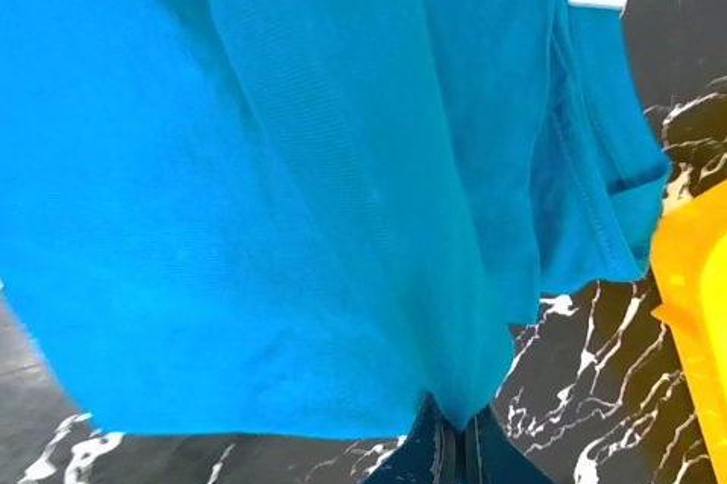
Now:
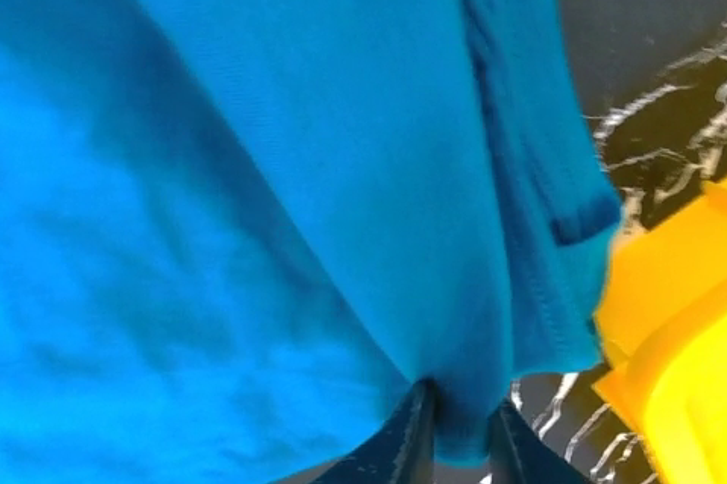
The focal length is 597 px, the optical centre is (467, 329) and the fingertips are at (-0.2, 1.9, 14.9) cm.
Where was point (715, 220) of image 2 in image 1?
out of view
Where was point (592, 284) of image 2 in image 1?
[644, 223]
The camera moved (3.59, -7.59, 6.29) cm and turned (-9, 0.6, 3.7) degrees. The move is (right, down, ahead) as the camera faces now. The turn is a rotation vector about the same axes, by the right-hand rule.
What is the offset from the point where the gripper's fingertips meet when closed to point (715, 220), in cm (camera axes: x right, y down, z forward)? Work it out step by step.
In image 1: out of view, so can't triangulate
Depth ≈ 18.0 cm
Right of the camera = (x − centre x) × depth / focal length = (715 − 467) × 18.0 / 597 = 7.5 cm
Down from the camera = (y − centre y) × depth / focal length = (220 − 329) × 18.0 / 597 = -3.3 cm
Offset = (right, down, depth) − fingertips = (7.5, -3.3, 18.0) − (-0.2, 1.9, 14.9) = (7.7, -5.2, 3.1) cm
Between the fingers? no
